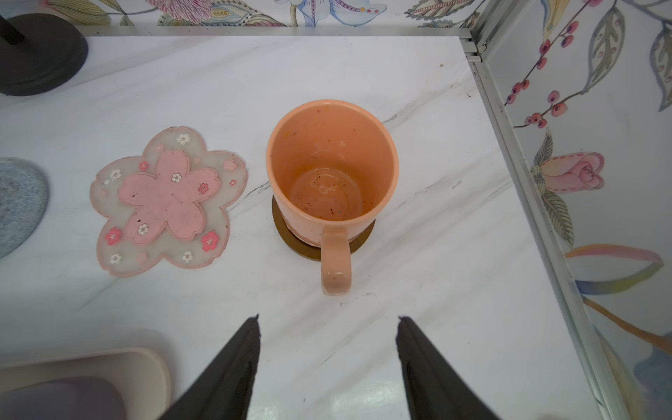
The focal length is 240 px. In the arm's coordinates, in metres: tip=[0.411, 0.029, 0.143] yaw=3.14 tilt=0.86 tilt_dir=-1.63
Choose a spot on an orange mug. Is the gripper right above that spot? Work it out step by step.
Orange mug: pixel (332, 161)
Spot straight below the gripper: (315, 316)
Offset right in the image ≈ 0.015 m
Offset up in the image ≈ 0.132 m
Image right, in the arm's axes = (cos(yaw), sin(yaw)) = (cos(3.14), sin(3.14)) = (-1.000, 0.002)
Image up, in the arm's axes = (-sin(yaw), cos(yaw)) = (-0.002, -1.000)
Move = offset right × image right + offset up × image up = 0.015 × (-1.000, 0.002) + 0.132 × (-0.002, -1.000) = (-0.015, -0.132) m
New position = tip + move = (0.411, 0.029) + (-0.015, -0.132) = (0.396, -0.103) m
Length of the move = √((-0.015)² + (-0.132)²) = 0.133 m
Lined up (within 0.02 m)? 0.133 ≥ 0.02, so no
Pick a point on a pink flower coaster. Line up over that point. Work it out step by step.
Pink flower coaster: pixel (162, 194)
Spot straight below the gripper: (315, 316)
Offset right in the image ≈ -0.160 m
Offset up in the image ≈ 0.109 m
Image right, in the arm's axes = (cos(yaw), sin(yaw)) = (cos(3.14), sin(3.14)) = (-1.000, 0.002)
Image up, in the arm's axes = (-sin(yaw), cos(yaw)) = (-0.002, -1.000)
Move = offset right × image right + offset up × image up = -0.160 × (-1.000, 0.002) + 0.109 × (-0.002, -1.000) = (0.160, -0.109) m
New position = tip + move = (0.411, 0.029) + (0.160, -0.109) = (0.571, -0.080) m
Length of the move = √(0.160² + (-0.109)²) = 0.194 m
Lined up to begin with (within 0.02 m)? 0.194 ≥ 0.02, so no
